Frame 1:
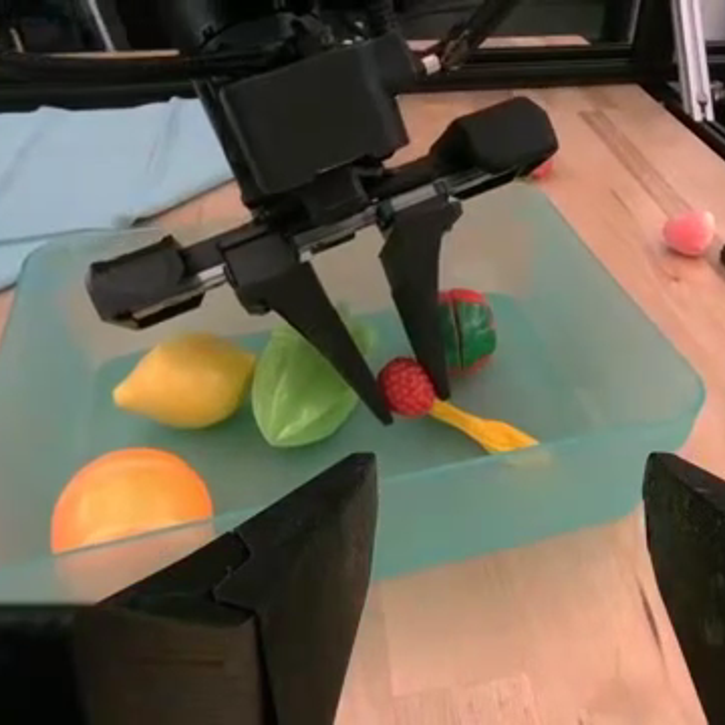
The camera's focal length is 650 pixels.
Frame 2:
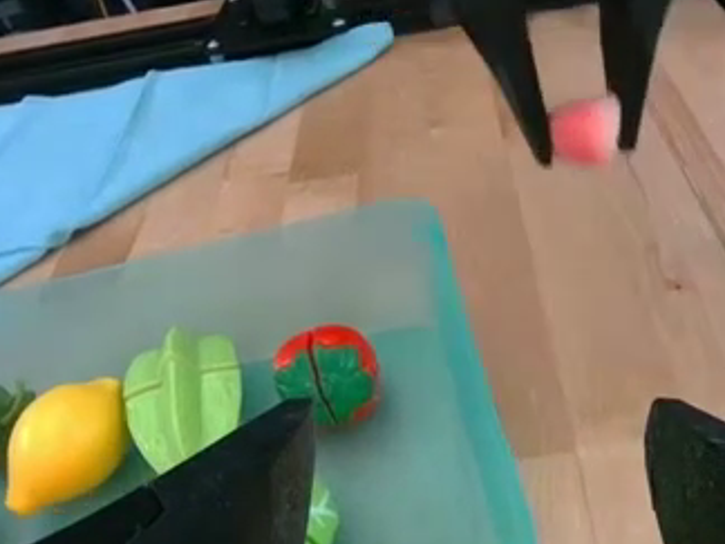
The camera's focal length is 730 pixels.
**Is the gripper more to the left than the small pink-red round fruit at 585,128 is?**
yes

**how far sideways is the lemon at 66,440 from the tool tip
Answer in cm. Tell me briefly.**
Close to 15.1 cm to the left.

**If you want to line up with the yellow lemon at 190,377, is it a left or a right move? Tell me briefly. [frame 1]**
Hmm, left.

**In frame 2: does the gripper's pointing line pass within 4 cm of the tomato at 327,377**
no

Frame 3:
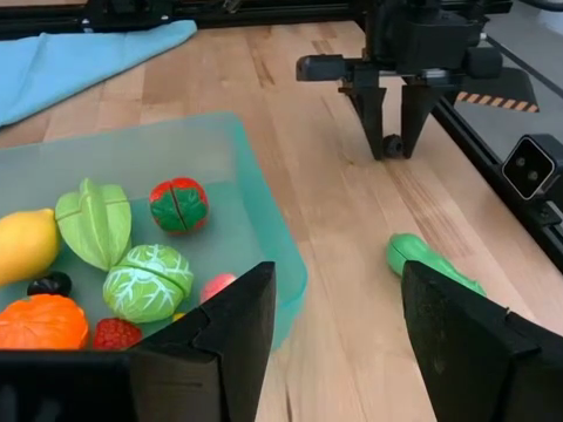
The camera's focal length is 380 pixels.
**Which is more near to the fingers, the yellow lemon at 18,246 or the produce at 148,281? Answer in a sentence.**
My pick is the produce.

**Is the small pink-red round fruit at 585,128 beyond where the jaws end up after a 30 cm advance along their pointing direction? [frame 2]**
no

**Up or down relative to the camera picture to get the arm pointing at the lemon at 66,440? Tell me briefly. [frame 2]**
Looks like down.

